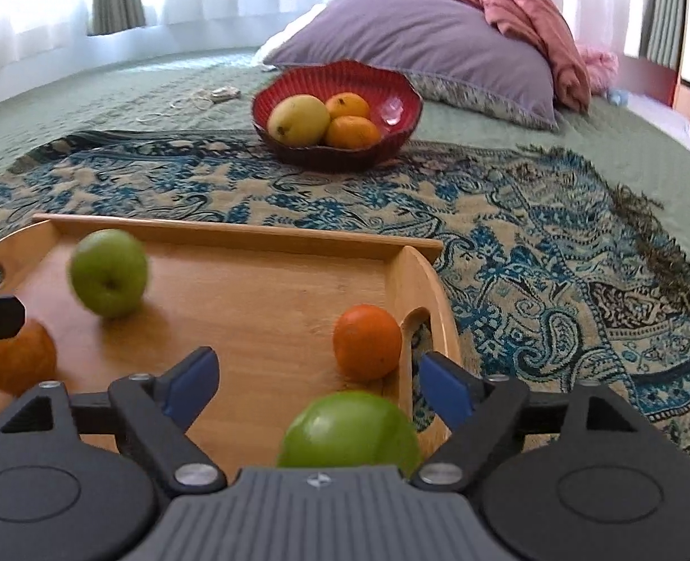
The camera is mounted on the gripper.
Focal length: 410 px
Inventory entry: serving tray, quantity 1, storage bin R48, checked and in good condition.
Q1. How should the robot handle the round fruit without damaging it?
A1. Close on it gently from both sides so that it doesn't bruise or roll away.

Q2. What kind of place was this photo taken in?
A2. It looks like a bed, with a quilted cover and a purple pillow.

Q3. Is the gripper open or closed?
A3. The gripper is open, with its fingers spread apart.

Q4. Please tell me the depth of the apple near (351, 438) as seen from the camera.
A4. It's about 14.1 cm away.

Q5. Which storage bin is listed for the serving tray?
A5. Bin R48

